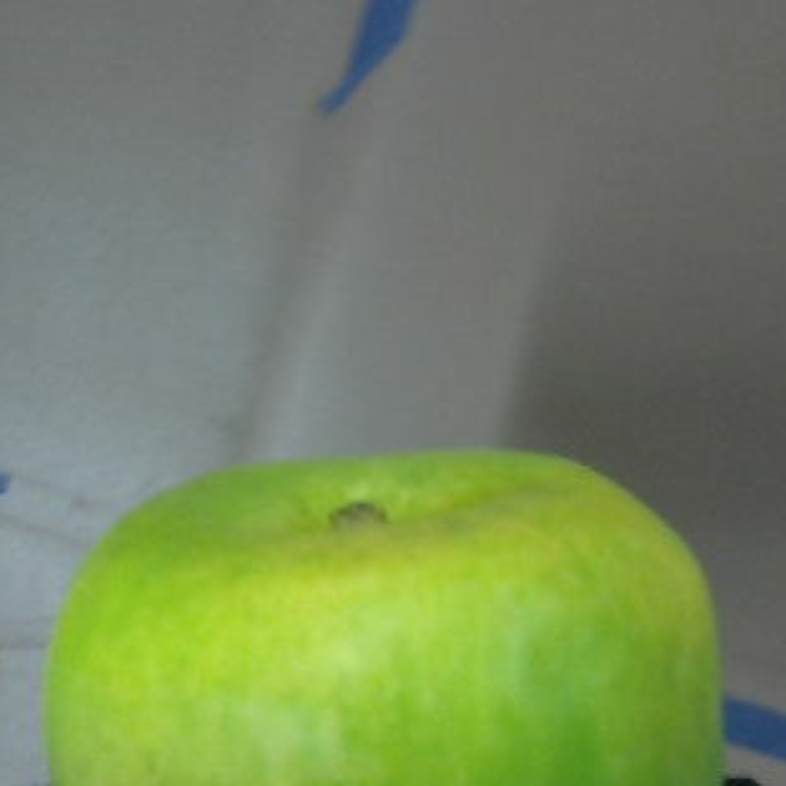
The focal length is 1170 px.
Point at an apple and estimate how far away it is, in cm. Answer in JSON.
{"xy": [384, 731], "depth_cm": 11.9}
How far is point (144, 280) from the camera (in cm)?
25.0
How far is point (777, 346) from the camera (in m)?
0.226
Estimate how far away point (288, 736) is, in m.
0.120
